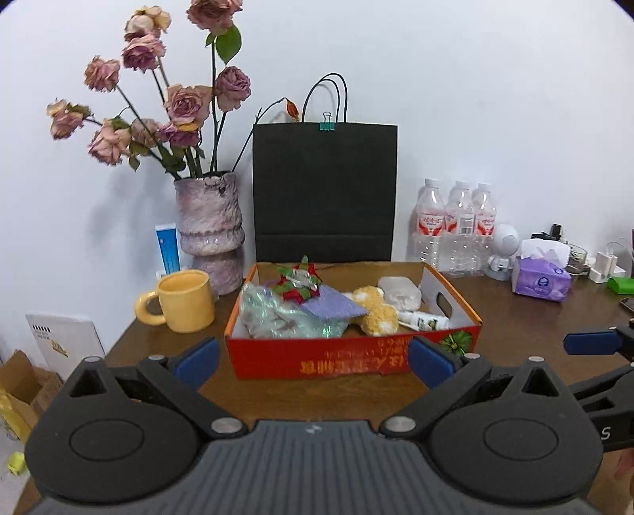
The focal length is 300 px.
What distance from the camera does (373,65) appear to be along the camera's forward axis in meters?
0.51

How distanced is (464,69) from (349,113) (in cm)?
30.9

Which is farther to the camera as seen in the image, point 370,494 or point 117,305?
point 117,305

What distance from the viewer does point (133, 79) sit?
19.33 inches

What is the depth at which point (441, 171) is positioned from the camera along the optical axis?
60.1cm

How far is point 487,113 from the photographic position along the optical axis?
54.4cm

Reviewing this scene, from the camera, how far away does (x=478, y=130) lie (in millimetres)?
562

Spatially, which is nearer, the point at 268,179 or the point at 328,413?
the point at 328,413

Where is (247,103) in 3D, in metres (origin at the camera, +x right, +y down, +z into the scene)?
(-0.139, -0.338, 0.537)

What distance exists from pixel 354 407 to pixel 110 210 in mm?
700

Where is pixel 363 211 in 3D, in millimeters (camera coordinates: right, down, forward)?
(85, -97, 511)

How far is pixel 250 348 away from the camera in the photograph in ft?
1.09

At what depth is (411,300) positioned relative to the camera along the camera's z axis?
478 millimetres

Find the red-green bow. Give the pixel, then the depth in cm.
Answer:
(299, 283), 39.0 cm

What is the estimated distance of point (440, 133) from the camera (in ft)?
1.86

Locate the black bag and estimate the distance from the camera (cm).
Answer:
(325, 190), 49.8 cm

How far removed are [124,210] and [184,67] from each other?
369 millimetres

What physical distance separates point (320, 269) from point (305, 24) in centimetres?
51.9

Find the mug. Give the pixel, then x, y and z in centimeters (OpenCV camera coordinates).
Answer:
[186, 301], at (-20.1, 5.5, 43.5)

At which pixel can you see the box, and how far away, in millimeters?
(353, 359), 345 millimeters

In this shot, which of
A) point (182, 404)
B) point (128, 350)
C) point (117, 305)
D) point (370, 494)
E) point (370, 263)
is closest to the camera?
point (370, 494)
